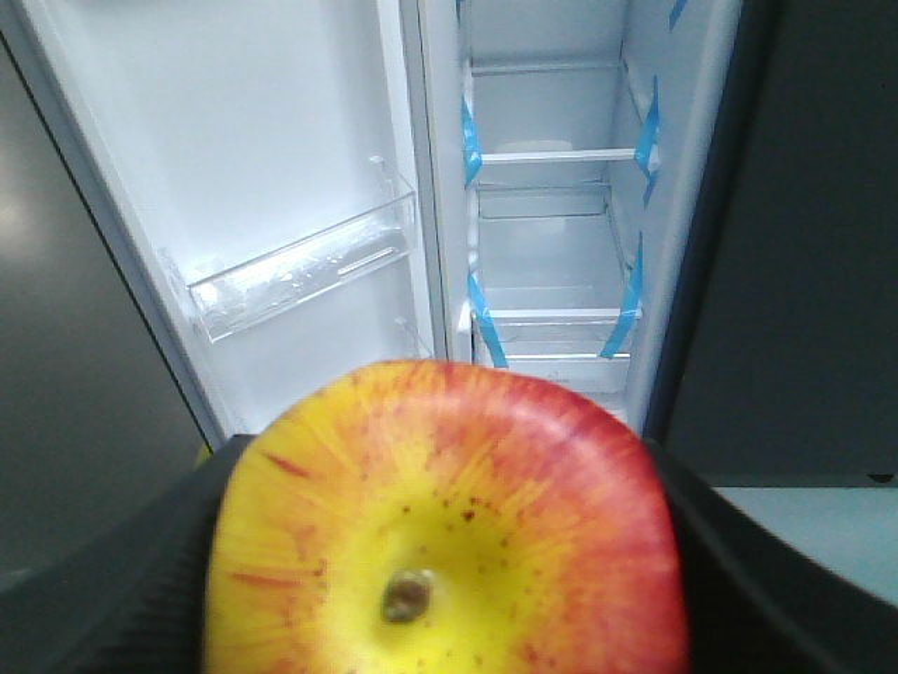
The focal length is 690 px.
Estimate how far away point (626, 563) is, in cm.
8.5
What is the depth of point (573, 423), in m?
0.095
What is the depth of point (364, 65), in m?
0.735
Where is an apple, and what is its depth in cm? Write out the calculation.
Location: (456, 518)
Endpoints: (219, 517), (668, 517)
Size in the image = 668 - 219 = 449 px
Physical size: about 5.9 cm
Depth = focal length * physical size / size in the image = 690 * 5.9 / 449 = 9.1 cm
